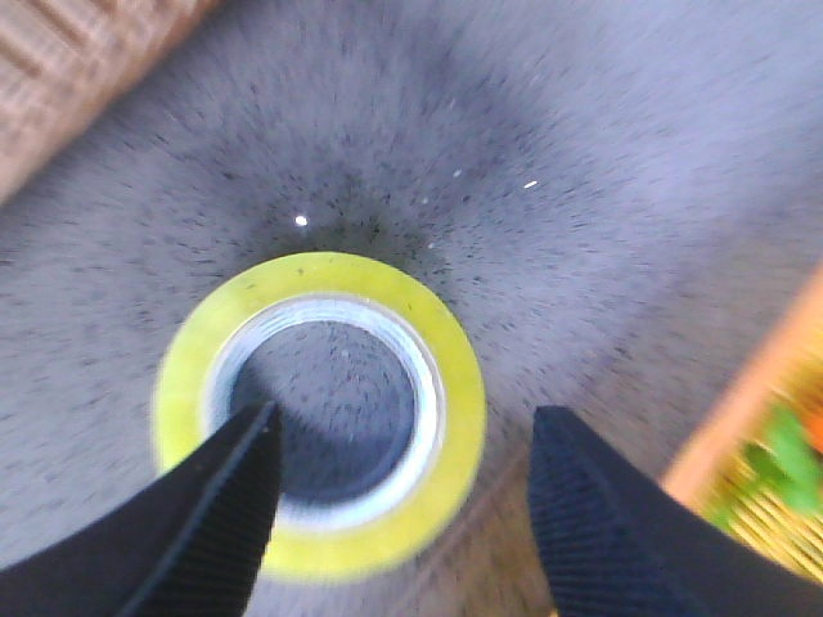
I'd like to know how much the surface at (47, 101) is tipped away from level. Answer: 59 degrees.
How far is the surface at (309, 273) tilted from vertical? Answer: 84 degrees.
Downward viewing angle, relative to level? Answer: 80 degrees.
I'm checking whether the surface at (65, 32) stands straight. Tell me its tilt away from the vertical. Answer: 55 degrees.
